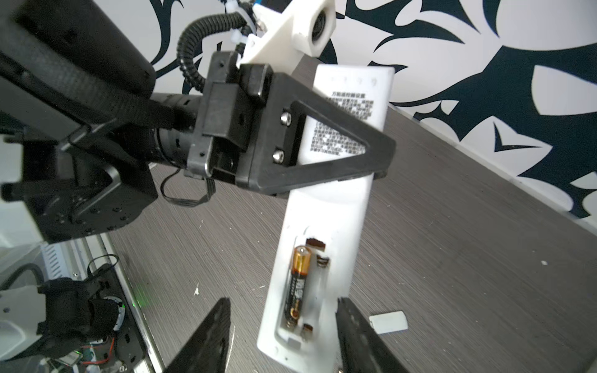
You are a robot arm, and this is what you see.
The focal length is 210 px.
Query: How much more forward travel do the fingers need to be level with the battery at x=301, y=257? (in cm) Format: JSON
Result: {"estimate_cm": 3.0}
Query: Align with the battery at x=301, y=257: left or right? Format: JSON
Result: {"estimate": "right"}
